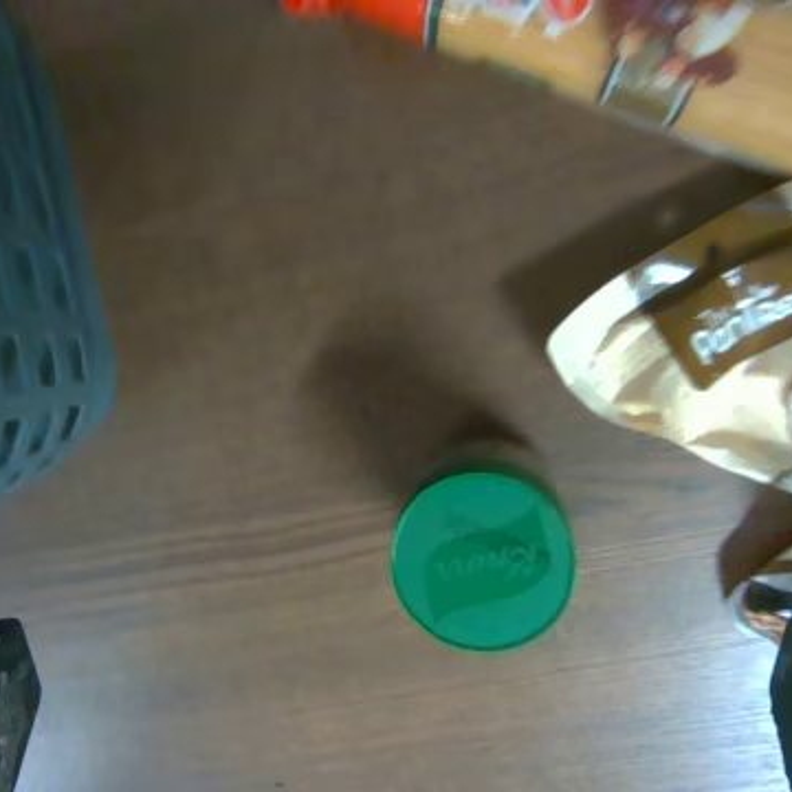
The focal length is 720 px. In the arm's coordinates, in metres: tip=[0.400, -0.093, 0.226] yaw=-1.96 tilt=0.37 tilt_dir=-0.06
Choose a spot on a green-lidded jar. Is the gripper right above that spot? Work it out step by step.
Green-lidded jar: pixel (482, 546)
Going straight down, the gripper lands at: (470, 448)
Offset right in the picture ≈ 0.006 m
Offset up in the picture ≈ -0.030 m
Picture right, in the arm's axes = (cos(yaw), sin(yaw)) = (cos(-1.96), sin(-1.96)) = (-0.379, -0.925)
Picture up, in the arm's axes = (-sin(yaw), cos(yaw)) = (0.925, -0.379)
Move = offset right · picture right + offset up · picture up = 0.006 · (-0.379, -0.925) + (-0.030) · (0.925, -0.379) = (-0.030, 0.006) m
Target = tip + move = (0.400, -0.093) + (-0.030, 0.006) = (0.370, -0.087) m
Distance to move = √((-0.030)² + 0.006²) = 0.031 m
Lined up (within 0.02 m)? 0.031 ≥ 0.02, so no
